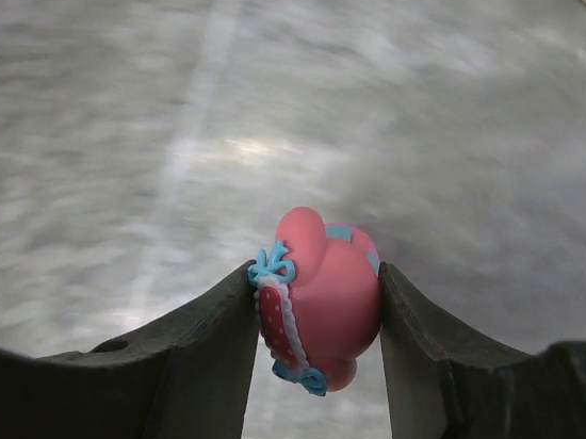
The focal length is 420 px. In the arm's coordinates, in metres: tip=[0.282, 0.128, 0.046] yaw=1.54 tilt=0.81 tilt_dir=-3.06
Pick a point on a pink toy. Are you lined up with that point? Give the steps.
Pink toy: pixel (318, 294)
Where the gripper would land if lowered straight down: (319, 272)
Offset right in the picture ≈ 0.004 m
Offset up in the picture ≈ -0.002 m
Picture right, in the arm's axes = (cos(yaw), sin(yaw)) = (cos(1.54), sin(1.54)) = (0.031, 1.000)
Picture up, in the arm's axes = (-sin(yaw), cos(yaw)) = (-1.000, 0.031)
Move = offset right × picture right + offset up × picture up = 0.004 × (0.031, 1.000) + (-0.002) × (-1.000, 0.031) = (0.002, 0.004) m
Target = tip + move = (0.282, 0.128) + (0.002, 0.004) = (0.284, 0.132) m
Length of the move = √(0.002² + 0.004²) = 0.004 m
Lined up (within 0.02 m)? 0.004 < 0.02, so yes
